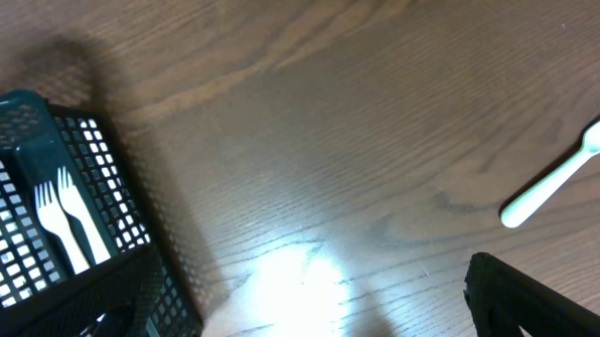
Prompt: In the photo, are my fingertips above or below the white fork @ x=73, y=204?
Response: The fingertips appear below the white fork @ x=73, y=204 in the photo.

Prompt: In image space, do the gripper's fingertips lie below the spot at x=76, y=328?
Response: No.

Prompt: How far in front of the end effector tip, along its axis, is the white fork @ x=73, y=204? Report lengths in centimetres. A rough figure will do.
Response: About 21 centimetres.

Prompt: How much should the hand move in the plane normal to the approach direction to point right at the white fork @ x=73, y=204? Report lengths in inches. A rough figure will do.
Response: The gripper should go 10 inches to the left and 4 inches down.

